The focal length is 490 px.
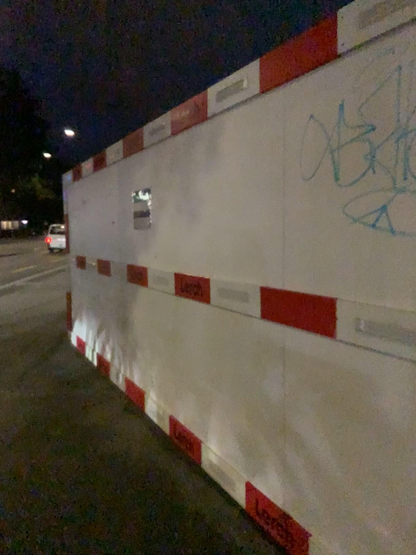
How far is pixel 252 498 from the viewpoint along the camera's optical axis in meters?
2.37

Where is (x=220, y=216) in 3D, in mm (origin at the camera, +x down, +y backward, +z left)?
(-323, -2597, -65)

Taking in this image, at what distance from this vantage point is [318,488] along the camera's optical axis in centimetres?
195

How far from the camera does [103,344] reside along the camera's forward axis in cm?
486

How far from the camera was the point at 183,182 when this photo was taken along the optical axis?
119 inches

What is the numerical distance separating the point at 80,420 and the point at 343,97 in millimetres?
2887

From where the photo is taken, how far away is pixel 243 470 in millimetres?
2483

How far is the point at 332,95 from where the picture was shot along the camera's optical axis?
1.76m

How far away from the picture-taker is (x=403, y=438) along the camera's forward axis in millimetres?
1554

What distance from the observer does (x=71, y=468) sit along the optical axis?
9.44 ft

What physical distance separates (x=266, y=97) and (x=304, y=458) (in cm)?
154

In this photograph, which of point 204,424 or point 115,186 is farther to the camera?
point 115,186

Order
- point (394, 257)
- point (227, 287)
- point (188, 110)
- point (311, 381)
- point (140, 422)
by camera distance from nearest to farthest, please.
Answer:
point (394, 257) < point (311, 381) < point (227, 287) < point (188, 110) < point (140, 422)

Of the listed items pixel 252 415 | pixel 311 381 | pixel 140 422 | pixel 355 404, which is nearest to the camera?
pixel 355 404

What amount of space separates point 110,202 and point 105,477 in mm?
2505

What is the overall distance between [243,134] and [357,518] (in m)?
1.68

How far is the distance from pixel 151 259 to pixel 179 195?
66 centimetres

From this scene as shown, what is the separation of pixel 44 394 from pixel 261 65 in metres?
3.20

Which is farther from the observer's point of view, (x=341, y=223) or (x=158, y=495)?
(x=158, y=495)

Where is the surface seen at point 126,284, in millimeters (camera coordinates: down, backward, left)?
(64, -4146, 688)

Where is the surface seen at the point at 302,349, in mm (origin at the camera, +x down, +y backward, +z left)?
(293, -2011, -387)

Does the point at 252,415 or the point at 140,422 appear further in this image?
the point at 140,422

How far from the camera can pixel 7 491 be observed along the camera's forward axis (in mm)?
2648
